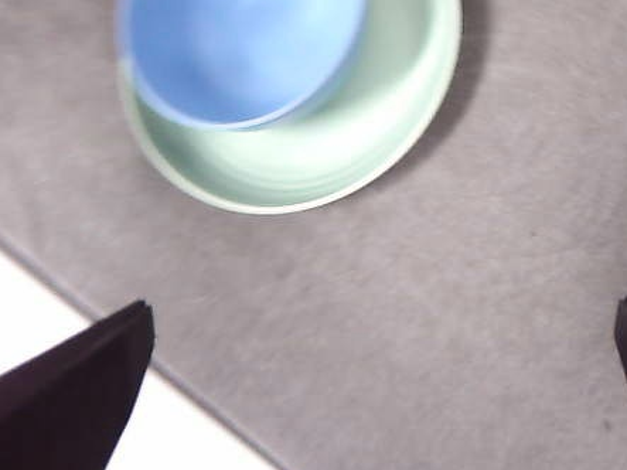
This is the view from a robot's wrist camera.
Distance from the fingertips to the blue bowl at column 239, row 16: 0.299 m.
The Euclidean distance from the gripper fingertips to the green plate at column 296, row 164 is 0.244 m.
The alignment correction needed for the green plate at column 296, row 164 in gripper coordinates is 0.050 m to the left and 0.057 m down.
